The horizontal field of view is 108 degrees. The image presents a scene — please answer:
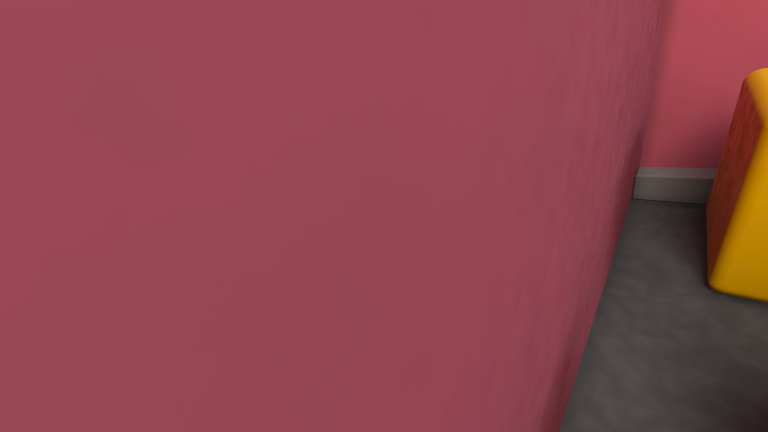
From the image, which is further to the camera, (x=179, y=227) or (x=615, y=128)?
(x=615, y=128)

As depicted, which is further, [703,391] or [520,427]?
[703,391]

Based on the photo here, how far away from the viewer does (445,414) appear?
7.50 inches

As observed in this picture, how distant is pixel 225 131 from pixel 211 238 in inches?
1.09

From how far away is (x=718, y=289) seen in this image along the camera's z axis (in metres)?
0.785

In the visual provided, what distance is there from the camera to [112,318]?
0.062 meters

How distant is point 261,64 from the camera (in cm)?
7.6

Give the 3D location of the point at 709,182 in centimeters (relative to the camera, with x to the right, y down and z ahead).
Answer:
(123.1, -12.7, 107.1)

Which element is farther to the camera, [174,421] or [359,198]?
[359,198]

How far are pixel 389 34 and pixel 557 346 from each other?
0.531 metres

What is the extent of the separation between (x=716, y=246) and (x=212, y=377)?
120.5 centimetres

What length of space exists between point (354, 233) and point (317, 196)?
0.022m

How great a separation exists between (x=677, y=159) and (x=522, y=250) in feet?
5.231

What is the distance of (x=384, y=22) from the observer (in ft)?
0.342

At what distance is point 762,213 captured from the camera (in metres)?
0.655

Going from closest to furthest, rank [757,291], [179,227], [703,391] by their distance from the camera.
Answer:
[179,227] → [703,391] → [757,291]

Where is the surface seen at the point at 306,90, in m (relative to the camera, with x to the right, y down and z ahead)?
(-0.024, -0.038, 0.086)

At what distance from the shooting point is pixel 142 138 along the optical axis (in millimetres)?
61

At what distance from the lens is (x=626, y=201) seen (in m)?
1.088

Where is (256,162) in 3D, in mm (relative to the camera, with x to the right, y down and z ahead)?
(-35, -15, 79)

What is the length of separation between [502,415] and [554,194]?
0.780 feet

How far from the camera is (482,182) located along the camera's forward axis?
0.181m

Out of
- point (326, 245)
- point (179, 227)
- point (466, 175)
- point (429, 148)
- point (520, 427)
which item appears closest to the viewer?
point (179, 227)
